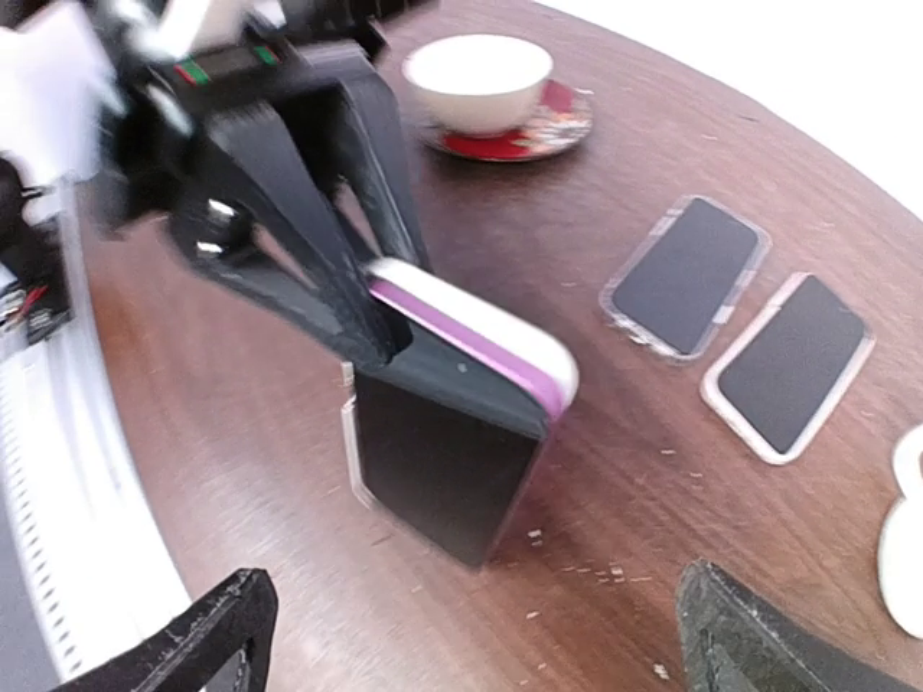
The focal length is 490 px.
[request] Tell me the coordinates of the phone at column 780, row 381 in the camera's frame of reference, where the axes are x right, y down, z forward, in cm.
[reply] (20.7, 2.5, 27.9)
